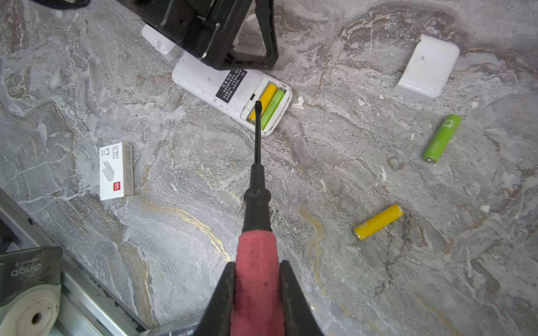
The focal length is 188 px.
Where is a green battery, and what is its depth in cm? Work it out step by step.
Location: (442, 138)
Endpoints: (427, 162), (455, 115)
Apparent size = √((455 − 427)² + (162 − 115)²) = 55 px
True size ≈ 4.5 cm
Distance = focal length × true size ÷ apparent size = 188 × 4.5 ÷ 55 = 15.4 cm
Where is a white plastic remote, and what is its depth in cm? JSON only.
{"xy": [209, 84], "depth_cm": 20.2}
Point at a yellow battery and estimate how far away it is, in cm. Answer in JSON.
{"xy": [378, 221], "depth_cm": 16.1}
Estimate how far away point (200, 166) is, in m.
0.207
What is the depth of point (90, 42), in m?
0.265
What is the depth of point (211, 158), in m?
0.206
